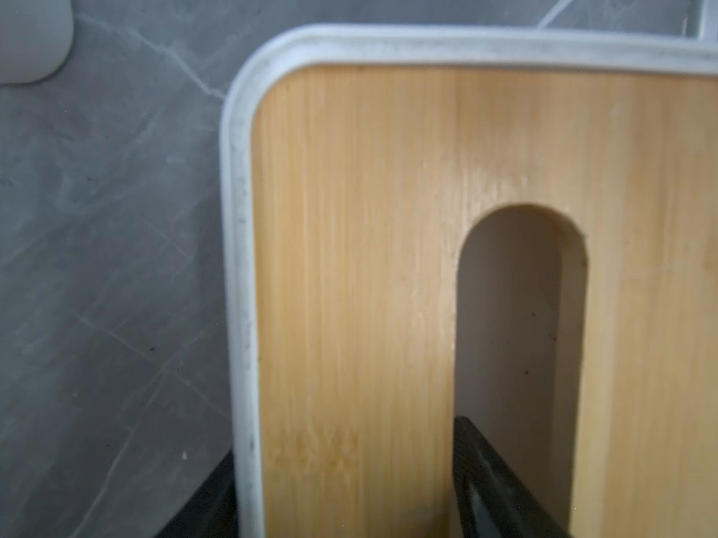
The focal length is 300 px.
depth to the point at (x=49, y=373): 0.12 m.
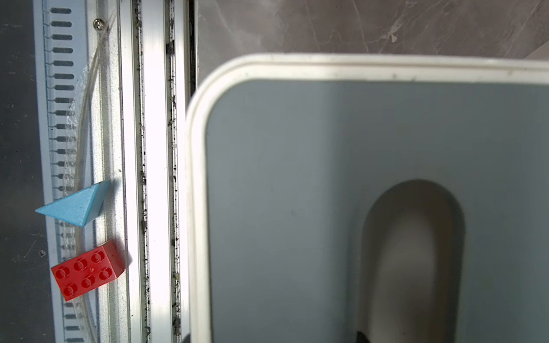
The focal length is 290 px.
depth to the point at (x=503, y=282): 0.08 m.
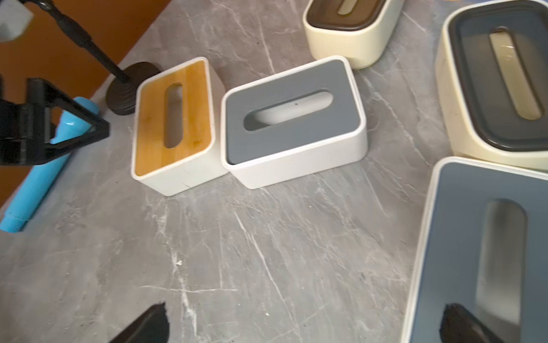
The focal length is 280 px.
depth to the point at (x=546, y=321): 0.19 m.
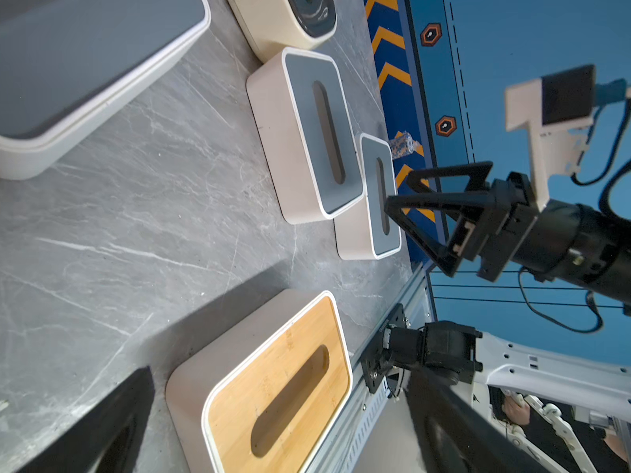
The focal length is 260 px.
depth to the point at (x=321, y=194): 0.31 m.
